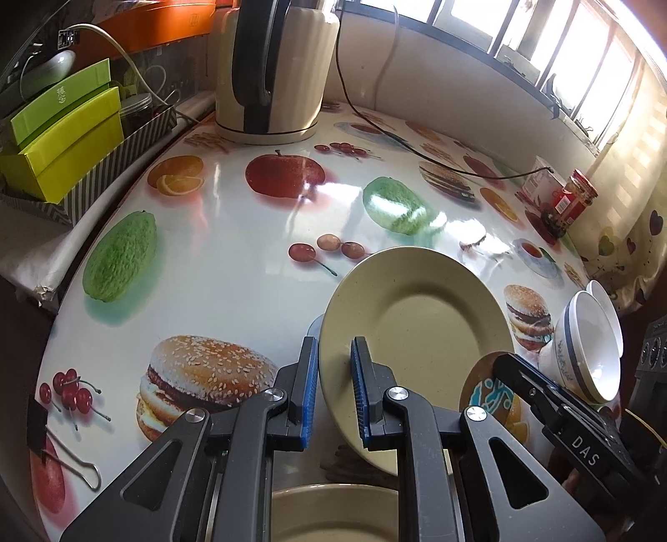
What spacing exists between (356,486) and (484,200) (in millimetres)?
380

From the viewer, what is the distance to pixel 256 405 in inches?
2.78

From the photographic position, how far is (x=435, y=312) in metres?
0.157

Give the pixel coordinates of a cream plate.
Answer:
(417, 329)

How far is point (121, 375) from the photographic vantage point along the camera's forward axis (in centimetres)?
11.5

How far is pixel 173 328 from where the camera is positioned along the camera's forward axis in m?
0.142

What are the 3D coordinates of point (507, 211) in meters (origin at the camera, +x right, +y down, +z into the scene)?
(0.281, -0.109, 0.328)

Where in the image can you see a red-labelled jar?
[575, 200]

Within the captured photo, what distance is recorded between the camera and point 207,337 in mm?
146

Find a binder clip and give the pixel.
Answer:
(63, 450)

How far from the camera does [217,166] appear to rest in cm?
23.2

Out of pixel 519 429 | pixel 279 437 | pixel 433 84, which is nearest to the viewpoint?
pixel 279 437

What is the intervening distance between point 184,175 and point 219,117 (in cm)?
10.3

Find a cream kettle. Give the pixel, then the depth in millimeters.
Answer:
(275, 71), 196 millimeters

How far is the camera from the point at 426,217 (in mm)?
255

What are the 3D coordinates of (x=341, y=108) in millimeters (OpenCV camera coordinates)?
(19, -315, 396)

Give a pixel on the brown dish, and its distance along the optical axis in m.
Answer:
[488, 388], 0.136 m

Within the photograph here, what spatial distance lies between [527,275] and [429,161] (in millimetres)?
220

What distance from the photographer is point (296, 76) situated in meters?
0.209

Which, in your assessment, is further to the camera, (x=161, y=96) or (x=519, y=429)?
(x=161, y=96)

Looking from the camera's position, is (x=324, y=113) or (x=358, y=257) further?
(x=324, y=113)

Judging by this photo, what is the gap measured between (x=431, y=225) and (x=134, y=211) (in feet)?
0.975
